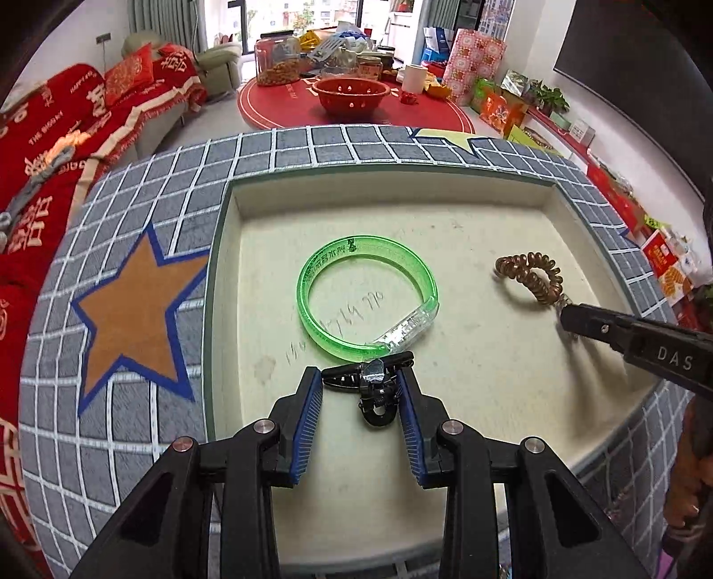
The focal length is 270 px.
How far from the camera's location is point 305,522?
0.10 meters

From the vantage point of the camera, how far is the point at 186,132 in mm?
1327

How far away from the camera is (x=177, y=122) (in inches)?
51.47

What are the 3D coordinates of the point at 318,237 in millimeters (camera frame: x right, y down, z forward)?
(-27, -45, 176)

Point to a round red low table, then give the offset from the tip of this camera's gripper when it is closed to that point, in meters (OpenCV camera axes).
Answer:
[286, 109], offset (-0.188, -0.536, 0.426)

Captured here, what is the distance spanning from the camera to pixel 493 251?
7.33 inches

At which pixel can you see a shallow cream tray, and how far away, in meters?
[392,185], 0.185 meters

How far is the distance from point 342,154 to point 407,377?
0.22m

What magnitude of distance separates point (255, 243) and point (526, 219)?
0.764ft

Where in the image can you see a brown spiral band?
(533, 276)

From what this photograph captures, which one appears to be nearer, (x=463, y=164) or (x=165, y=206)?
(x=165, y=206)

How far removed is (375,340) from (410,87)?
92.9cm

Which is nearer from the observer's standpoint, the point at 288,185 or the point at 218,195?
the point at 288,185

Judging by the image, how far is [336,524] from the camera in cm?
9.8

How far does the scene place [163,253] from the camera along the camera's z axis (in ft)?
0.54

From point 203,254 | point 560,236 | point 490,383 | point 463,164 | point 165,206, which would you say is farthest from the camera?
point 463,164

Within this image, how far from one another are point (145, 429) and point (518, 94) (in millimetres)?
2757

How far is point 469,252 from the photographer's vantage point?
183 millimetres

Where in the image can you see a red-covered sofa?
(54, 134)

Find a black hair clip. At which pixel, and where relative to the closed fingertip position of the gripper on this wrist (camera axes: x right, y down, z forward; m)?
(370,381), offset (0.005, -0.002, -0.015)

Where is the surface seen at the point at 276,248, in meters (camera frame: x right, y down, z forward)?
(-0.054, -0.036, 0.170)

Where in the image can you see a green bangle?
(366, 299)

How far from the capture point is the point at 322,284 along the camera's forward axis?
159 millimetres
